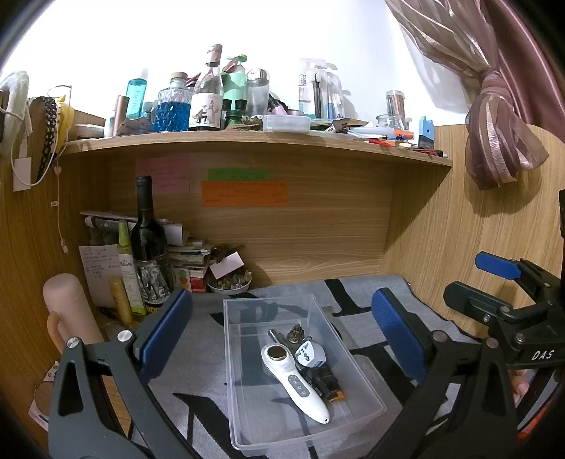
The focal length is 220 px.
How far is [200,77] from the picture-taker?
272 mm

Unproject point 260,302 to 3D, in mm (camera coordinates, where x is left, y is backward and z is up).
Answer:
(39, -360, -128)

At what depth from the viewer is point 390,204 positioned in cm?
59.2

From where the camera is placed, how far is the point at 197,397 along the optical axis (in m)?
0.215

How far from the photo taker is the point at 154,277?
31.3 centimetres

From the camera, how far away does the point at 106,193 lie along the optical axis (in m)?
0.407

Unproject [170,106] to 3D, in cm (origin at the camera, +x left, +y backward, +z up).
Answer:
(17.3, -26.4, 18.9)

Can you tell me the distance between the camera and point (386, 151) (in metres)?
0.316

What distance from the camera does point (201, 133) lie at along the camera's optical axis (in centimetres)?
25.8

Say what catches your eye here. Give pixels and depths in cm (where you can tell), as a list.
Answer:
- cluttered wooden shelf [247,138]: 27.3 cm
- clear plastic bin [247,417]
- small bowl [230,282]: 45.6 cm
- pink flask [67,311]
- white plug adapter [311,357]: 27.4 cm
- wine bottle [148,247]: 30.6 cm

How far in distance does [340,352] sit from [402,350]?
0.227 metres

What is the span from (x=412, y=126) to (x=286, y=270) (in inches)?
19.83

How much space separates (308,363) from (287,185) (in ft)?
1.287

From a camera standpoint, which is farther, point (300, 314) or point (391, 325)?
point (300, 314)

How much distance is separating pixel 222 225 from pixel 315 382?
0.398m

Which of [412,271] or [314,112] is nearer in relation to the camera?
[314,112]

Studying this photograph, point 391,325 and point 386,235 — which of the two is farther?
point 386,235

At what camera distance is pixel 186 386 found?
0.760 ft
